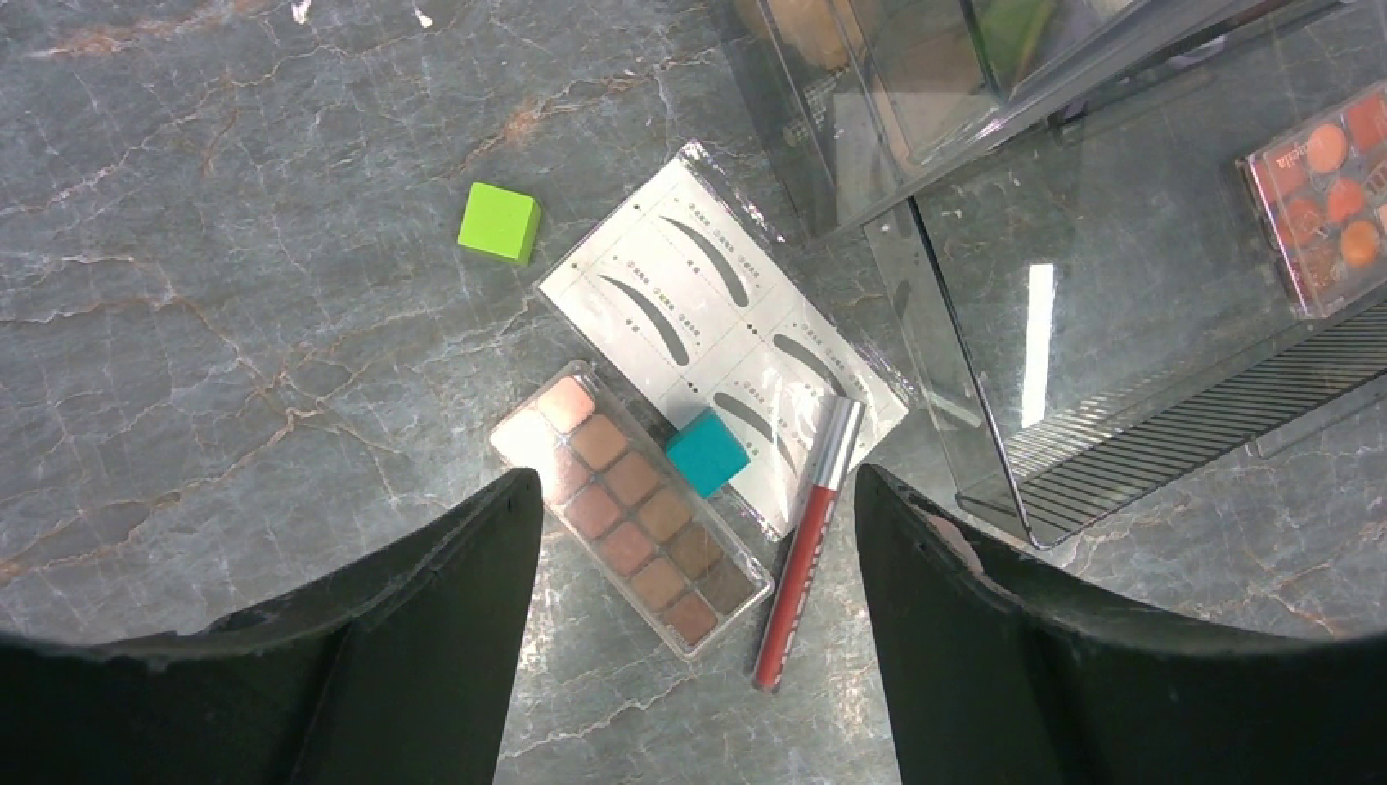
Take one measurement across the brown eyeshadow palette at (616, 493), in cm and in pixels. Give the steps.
Actual span ≈ 12.9 cm
Endpoints: (532, 396), (730, 623)
Apparent span = √((730 − 532)² + (623 − 396)²) = 301 px
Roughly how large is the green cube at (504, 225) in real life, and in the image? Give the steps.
Actual span ≈ 2.8 cm
Endpoints: (463, 213), (535, 234)
Apparent span = √((535 − 463)² + (234 − 213)²) = 75 px
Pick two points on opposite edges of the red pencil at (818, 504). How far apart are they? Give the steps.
Actual span ≈ 13.0 cm
Endpoints: (769, 691), (846, 400)
Apparent span = √((846 − 769)² + (691 − 400)²) = 301 px
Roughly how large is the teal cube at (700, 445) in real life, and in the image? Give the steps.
Actual span ≈ 2.7 cm
Endpoints: (685, 428), (728, 479)
Apparent span = √((728 − 685)² + (479 − 428)²) = 67 px
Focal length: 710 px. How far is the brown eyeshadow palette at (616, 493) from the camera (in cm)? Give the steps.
Depth = focal length × actual span / apparent span = 710 × 12.9 / 301 = 30.4 cm
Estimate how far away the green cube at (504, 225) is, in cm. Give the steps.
Depth = focal length × actual span / apparent span = 710 × 2.8 / 75 = 26.5 cm
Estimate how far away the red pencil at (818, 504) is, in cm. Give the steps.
Depth = focal length × actual span / apparent span = 710 × 13.0 / 301 = 30.7 cm
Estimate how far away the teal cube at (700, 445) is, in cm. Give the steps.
Depth = focal length × actual span / apparent span = 710 × 2.7 / 67 = 28.6 cm
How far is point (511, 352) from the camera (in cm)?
29.6
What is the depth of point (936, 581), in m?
0.096
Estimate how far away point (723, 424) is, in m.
0.291
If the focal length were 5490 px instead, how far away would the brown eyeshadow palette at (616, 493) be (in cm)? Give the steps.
Depth = focal length × actual span / apparent span = 5490 × 12.9 / 301 = 235.3 cm
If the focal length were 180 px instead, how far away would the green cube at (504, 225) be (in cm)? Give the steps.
Depth = focal length × actual span / apparent span = 180 × 2.8 / 75 = 6.7 cm
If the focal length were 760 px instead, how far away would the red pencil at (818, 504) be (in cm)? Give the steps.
Depth = focal length × actual span / apparent span = 760 × 13.0 / 301 = 32.8 cm
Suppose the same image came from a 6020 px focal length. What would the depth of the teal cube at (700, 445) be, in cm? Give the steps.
Depth = focal length × actual span / apparent span = 6020 × 2.7 / 67 = 242.6 cm
